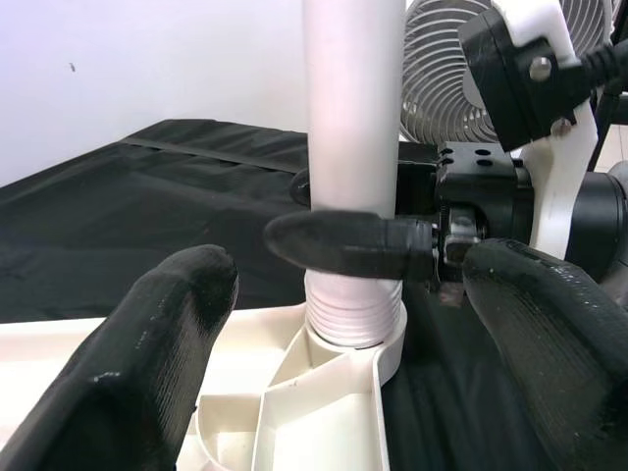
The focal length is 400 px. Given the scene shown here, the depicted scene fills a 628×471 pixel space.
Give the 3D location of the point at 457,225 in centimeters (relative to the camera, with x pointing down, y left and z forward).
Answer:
(-0.3, -5.0, 14.1)

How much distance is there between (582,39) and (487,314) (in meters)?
0.505

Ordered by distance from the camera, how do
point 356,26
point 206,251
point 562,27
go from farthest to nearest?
point 356,26 → point 562,27 → point 206,251

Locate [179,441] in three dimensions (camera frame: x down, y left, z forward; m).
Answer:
(0.036, 0.024, 0.069)

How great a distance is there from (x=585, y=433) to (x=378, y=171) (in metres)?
0.114

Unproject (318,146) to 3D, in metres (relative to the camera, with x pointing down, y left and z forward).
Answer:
(-0.035, -0.001, 0.161)

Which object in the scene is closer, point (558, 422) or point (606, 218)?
point (558, 422)

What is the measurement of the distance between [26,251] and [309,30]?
1.203ft

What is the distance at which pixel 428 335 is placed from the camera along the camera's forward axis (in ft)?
0.793

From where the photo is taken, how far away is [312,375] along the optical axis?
201 mm

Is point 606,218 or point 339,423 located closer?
point 606,218

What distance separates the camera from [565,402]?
6.5cm

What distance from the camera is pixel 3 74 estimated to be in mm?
466

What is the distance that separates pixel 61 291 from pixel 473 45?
344 mm

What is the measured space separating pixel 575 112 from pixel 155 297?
129mm

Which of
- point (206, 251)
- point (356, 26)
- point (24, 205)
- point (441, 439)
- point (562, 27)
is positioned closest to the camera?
point (206, 251)

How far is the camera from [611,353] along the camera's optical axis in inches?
2.25

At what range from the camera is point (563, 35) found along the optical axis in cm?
11.1

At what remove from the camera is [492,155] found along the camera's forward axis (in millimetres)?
156

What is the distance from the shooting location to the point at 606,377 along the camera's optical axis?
57mm

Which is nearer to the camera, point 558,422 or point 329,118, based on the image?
point 558,422

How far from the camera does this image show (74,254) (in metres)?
0.365

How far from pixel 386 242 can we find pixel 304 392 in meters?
0.098
